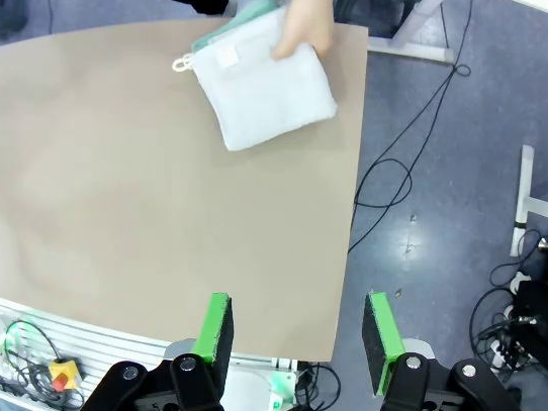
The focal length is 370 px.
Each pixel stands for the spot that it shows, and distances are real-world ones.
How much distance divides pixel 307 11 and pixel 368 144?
3.439 feet

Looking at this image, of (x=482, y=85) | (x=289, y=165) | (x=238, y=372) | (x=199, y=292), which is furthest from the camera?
(x=482, y=85)

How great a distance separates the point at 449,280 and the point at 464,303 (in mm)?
151

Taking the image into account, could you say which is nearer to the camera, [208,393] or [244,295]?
[208,393]

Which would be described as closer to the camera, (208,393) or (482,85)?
(208,393)

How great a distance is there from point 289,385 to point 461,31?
1.512 metres

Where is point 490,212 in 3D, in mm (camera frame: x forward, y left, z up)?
(1418, -951, -25)

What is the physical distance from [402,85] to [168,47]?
1.094 metres

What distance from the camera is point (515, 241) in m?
1.402

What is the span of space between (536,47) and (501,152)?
567mm

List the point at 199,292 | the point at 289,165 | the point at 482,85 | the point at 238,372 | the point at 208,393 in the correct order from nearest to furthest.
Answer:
1. the point at 208,393
2. the point at 289,165
3. the point at 199,292
4. the point at 238,372
5. the point at 482,85

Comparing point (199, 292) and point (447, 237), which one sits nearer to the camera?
point (199, 292)

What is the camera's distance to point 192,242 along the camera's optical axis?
63.0 cm

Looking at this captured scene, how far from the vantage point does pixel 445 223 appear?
144.8cm

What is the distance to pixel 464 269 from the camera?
4.806 ft

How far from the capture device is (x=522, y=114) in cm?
134.0

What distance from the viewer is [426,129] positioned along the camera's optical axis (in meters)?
1.404

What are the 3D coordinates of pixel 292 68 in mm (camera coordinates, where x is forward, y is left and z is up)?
(500, -26, 197)

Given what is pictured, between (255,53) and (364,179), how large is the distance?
3.420ft

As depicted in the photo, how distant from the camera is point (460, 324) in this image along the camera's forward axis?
1.501 meters

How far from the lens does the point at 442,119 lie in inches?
54.71

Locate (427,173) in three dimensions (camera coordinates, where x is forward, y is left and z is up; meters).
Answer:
(1.428, -0.633, 0.138)

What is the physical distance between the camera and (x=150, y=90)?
60.1 centimetres
